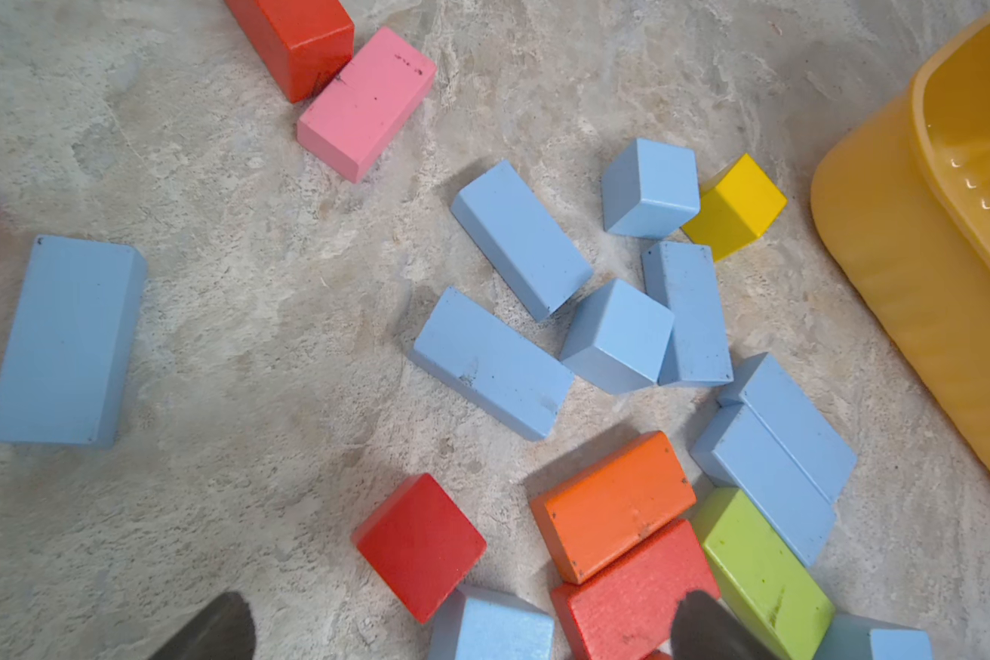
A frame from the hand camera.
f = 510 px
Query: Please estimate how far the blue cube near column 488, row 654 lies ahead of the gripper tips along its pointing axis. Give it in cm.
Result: 2.8 centimeters
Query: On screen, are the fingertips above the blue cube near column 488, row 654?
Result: Yes
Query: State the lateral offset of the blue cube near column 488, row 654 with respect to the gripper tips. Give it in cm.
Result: Right 0.6 centimeters
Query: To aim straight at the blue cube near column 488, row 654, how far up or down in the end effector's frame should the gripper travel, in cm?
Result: Down 6.0 centimeters
